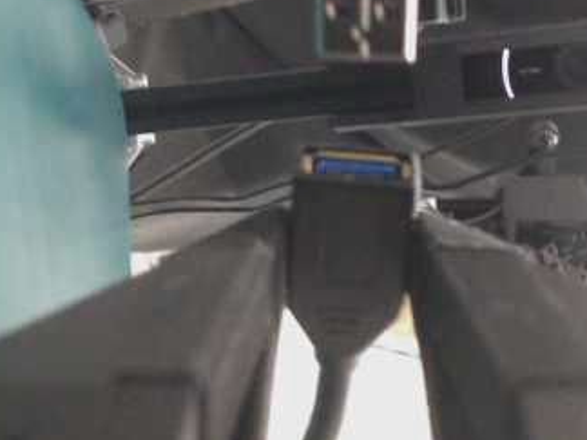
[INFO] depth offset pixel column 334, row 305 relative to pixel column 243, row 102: -0.348 meters
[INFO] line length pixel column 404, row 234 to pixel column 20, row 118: 0.338 meters
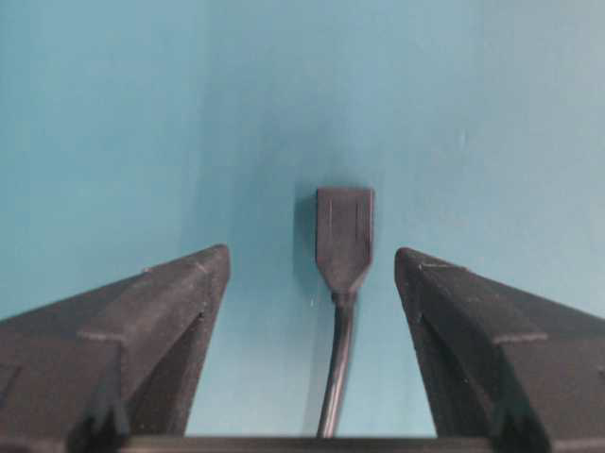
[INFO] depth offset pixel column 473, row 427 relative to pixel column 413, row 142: -0.085 meters
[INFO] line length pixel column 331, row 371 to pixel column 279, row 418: 0.024 meters
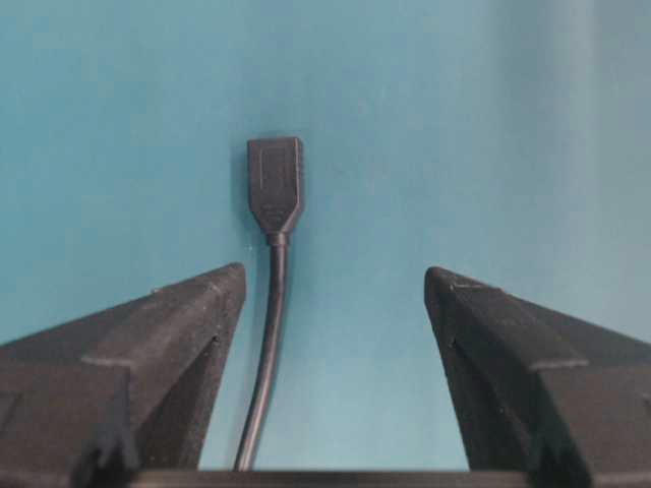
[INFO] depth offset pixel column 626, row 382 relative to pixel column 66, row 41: -0.145 meters
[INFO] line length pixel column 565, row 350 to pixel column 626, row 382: 0.010 meters
